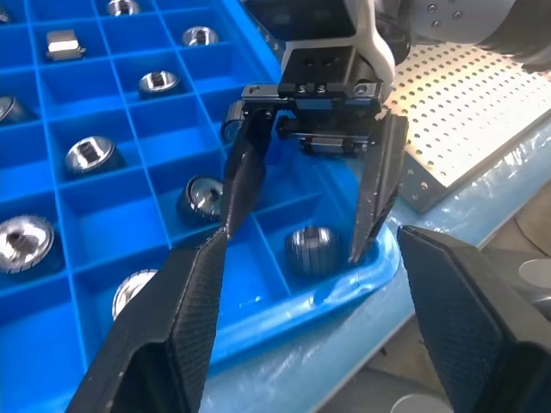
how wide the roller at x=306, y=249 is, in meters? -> about 0.033 m
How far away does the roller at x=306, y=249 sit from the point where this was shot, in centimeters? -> about 20.3 cm
